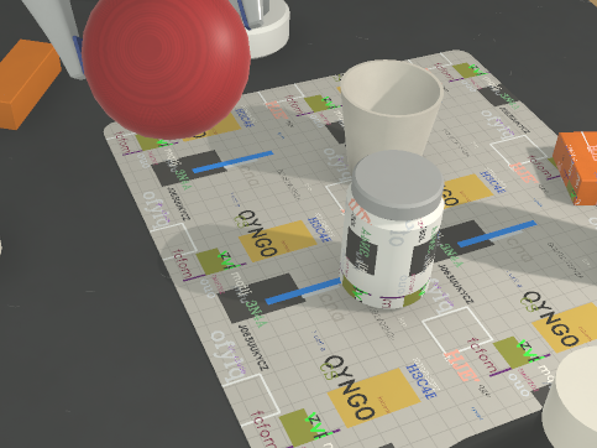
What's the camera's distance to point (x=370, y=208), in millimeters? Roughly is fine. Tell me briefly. 606 millimeters, roughly.
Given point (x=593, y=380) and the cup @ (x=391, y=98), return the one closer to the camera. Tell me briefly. Point (x=593, y=380), it seems.
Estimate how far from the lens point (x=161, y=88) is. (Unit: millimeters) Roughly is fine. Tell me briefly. Roughly 320 millimeters.
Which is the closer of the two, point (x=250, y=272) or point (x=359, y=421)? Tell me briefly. Point (x=359, y=421) is closer.
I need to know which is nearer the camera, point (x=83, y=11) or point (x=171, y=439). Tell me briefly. Point (x=171, y=439) is closer.
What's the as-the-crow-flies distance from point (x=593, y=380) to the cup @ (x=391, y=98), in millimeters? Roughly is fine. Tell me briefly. That's roughly 577 millimeters.
